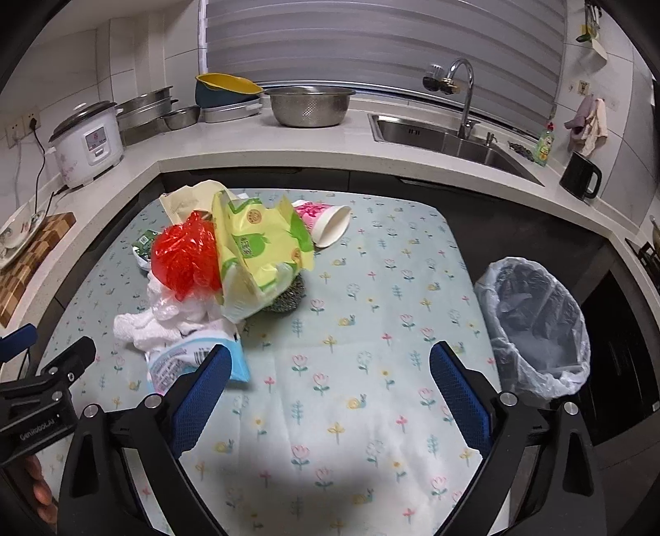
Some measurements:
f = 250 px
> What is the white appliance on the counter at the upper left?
A rice cooker
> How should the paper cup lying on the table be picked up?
Grip it gently so it isn't crushed
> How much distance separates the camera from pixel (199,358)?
The depth is 0.195 metres.
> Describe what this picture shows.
A gripper is held over a table with a floral cloth and a pile of rubbish on it, in a kitchen with a curved counter, a sink and a lined bin.
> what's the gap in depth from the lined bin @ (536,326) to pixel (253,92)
It's 0.305 metres deeper.
